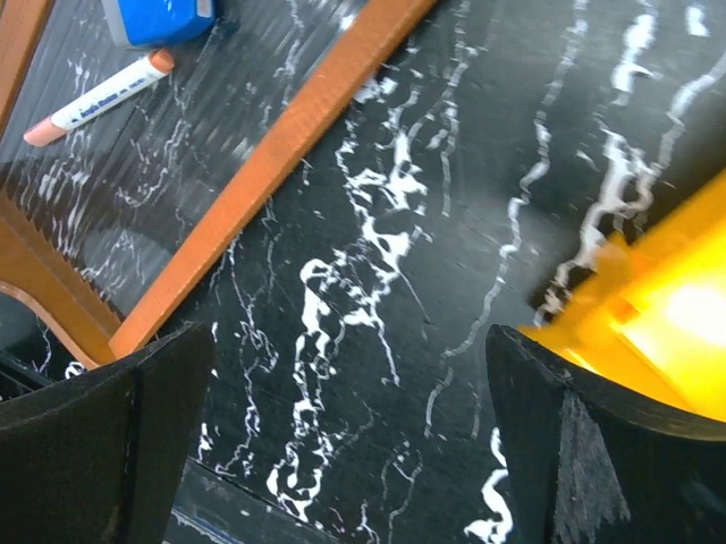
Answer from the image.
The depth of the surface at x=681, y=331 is 8.9 inches.
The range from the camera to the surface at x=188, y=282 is 12.1 inches.
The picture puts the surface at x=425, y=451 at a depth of 12.2 inches.
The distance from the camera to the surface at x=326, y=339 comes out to 12.2 inches.
